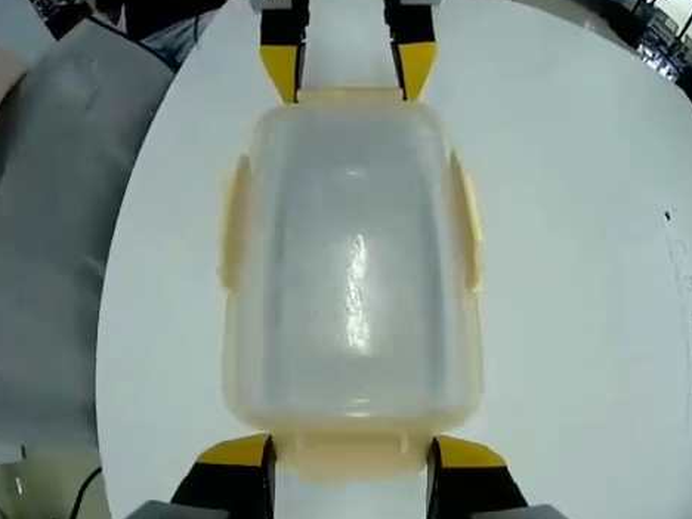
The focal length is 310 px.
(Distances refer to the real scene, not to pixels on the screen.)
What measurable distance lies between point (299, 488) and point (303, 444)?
9.3 cm

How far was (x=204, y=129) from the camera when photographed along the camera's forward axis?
0.856 feet

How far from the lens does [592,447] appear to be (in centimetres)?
14.7

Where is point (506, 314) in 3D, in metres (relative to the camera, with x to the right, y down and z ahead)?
(0.108, 0.035, 0.188)

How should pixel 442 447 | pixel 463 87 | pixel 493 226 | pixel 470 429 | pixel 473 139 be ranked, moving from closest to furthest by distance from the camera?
pixel 442 447 → pixel 470 429 → pixel 493 226 → pixel 473 139 → pixel 463 87

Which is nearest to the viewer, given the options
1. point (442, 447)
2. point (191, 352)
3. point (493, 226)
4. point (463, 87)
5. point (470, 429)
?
point (442, 447)

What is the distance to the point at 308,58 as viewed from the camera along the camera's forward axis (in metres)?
0.29

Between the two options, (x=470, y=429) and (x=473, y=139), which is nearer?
(x=470, y=429)

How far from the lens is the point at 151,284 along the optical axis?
0.21m

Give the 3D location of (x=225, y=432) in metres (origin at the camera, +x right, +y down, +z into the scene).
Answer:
(-0.080, 0.111, 0.170)

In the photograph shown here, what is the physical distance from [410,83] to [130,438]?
310 mm

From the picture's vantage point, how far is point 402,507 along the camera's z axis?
14.8cm

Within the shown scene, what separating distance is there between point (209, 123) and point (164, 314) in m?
0.18

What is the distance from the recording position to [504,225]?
0.21 metres

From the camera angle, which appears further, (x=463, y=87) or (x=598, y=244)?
(x=463, y=87)

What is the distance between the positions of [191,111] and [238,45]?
13.3 cm

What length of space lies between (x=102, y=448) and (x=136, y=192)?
231 mm

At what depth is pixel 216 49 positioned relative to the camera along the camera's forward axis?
0.32 meters

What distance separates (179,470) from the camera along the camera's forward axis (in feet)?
0.52

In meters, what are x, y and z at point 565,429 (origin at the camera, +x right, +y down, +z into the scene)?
(0.157, 0.117, 0.156)

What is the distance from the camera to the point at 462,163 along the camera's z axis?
0.23 meters

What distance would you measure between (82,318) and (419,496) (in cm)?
30.3

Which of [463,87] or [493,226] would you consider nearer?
[493,226]
